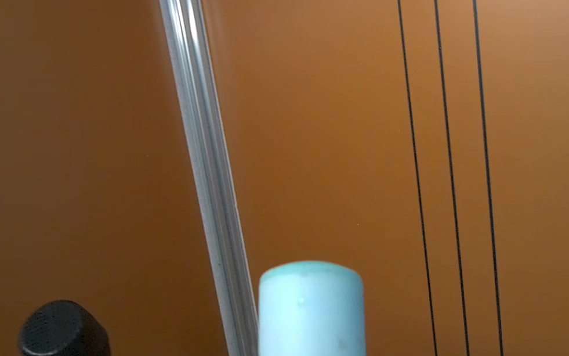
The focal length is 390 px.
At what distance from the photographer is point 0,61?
469mm

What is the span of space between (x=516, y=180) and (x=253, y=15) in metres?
0.377

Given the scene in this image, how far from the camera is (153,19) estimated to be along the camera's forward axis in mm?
595

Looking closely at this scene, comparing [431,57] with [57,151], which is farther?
[57,151]

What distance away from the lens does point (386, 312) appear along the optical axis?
0.472m

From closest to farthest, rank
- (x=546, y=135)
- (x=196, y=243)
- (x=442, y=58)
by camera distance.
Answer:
(x=546, y=135)
(x=442, y=58)
(x=196, y=243)

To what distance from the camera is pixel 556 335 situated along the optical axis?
0.339 meters

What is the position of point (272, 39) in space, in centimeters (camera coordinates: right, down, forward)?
(-1.3, -16.8, 51.8)

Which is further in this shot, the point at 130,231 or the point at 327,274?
the point at 130,231

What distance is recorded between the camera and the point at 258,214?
0.608 metres

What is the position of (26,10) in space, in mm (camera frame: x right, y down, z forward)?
(-296, -180, 487)

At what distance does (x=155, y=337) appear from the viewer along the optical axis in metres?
0.578

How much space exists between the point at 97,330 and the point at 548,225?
0.370 metres

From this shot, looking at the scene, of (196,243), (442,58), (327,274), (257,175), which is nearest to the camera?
(327,274)

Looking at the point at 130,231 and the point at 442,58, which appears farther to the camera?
the point at 130,231

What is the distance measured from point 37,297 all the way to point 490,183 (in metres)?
0.518

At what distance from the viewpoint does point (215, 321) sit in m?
0.650

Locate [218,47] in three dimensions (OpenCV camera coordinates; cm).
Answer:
(-9.4, -17.9, 59.6)

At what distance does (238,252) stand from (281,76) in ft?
0.919

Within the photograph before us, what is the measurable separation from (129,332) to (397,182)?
409 mm

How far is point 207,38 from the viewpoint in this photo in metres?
0.610

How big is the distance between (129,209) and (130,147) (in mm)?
81

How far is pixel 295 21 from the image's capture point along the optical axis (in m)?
0.486
